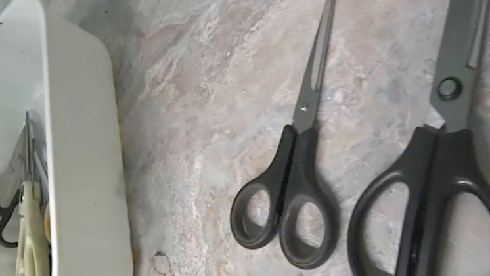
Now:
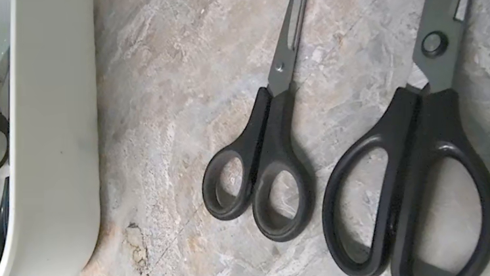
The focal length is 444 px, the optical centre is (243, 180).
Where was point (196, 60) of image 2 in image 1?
[222, 99]
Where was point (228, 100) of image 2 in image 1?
[254, 136]
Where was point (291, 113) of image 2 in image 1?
[315, 149]
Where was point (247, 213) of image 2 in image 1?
[274, 243]
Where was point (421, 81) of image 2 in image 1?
[438, 122]
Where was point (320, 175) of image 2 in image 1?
[343, 206]
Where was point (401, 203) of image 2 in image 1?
[422, 233]
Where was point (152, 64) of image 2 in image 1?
[179, 101]
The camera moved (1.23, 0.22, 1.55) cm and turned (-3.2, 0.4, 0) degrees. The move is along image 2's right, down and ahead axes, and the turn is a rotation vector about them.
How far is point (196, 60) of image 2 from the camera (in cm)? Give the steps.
Same point in image 1: (222, 99)
Lens distortion: small, but non-square pixels can throw off triangulation
Estimated depth ≈ 25.6 cm
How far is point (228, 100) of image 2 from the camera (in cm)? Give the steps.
Same point in image 1: (254, 136)
Lens distortion: small, but non-square pixels can throw off triangulation
Estimated depth ≈ 23.8 cm
